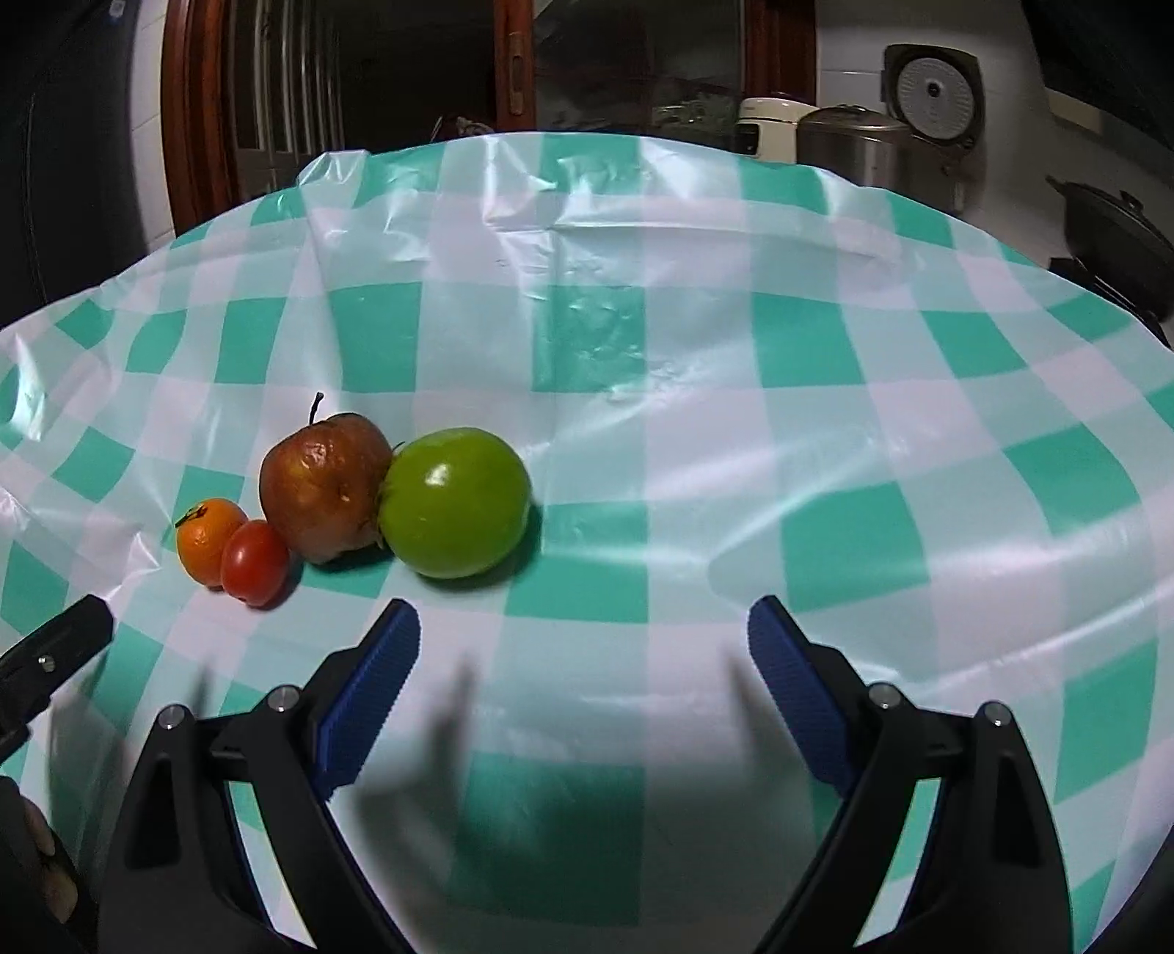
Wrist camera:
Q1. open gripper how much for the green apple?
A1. About 5.9 cm, judging by the image.

